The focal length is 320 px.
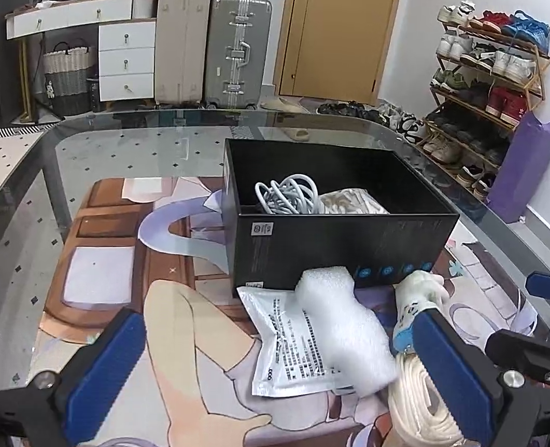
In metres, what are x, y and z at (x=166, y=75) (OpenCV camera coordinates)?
(-0.644, -0.868, 1.662)

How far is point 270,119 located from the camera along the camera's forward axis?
0.617 m

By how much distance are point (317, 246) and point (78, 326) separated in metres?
0.176

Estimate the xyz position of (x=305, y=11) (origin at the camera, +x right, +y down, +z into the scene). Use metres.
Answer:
(0.224, -1.587, 2.002)

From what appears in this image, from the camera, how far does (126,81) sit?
161.6 centimetres

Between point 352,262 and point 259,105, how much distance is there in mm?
2058

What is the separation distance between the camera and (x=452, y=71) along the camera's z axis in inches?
63.78

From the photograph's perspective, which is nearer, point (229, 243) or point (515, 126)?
point (229, 243)

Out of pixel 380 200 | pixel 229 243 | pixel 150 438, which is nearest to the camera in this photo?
pixel 150 438

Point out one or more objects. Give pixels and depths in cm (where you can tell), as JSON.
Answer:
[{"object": "shoe rack", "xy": [483, 80], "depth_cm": 137.6}, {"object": "clear bag", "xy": [354, 203]}, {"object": "silver pouch", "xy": [287, 350], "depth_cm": 19.1}, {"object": "black box", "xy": [344, 236], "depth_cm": 21.2}, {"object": "white plush toy", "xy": [416, 298], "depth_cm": 20.5}, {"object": "coiled white cable", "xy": [287, 195]}]

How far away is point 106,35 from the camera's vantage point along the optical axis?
139.9 centimetres

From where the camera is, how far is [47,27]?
48.25 inches

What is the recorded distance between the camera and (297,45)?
2174 mm

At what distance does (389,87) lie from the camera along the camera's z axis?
2453 mm

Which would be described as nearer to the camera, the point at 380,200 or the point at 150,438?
the point at 150,438

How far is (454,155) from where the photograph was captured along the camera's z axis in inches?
66.28

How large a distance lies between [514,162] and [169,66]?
1.898 m

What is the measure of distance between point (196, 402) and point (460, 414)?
144mm
